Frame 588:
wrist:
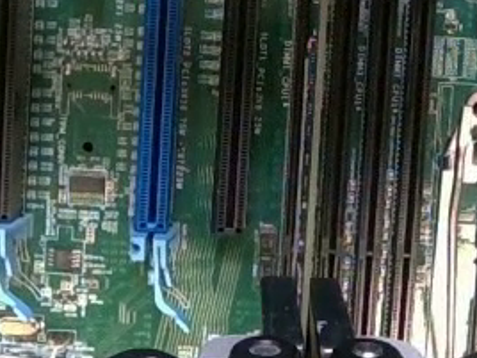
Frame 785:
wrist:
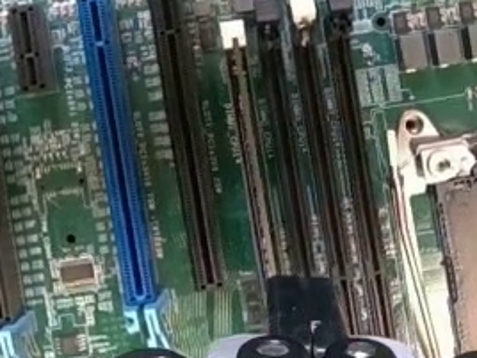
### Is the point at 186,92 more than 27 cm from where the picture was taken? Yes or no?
No.

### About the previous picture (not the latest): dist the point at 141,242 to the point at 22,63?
6 cm.

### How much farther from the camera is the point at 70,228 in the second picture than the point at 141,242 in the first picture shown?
3 cm.

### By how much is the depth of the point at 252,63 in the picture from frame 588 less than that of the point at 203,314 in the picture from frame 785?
3 cm.

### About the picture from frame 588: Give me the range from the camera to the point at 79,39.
19 cm.

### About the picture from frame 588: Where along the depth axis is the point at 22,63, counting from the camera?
18 cm.

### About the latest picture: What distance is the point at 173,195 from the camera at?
21 cm.

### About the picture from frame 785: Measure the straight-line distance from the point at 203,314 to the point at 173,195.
4 cm.

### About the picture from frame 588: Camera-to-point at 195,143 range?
19 cm.

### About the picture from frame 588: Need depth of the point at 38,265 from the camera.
20 cm.

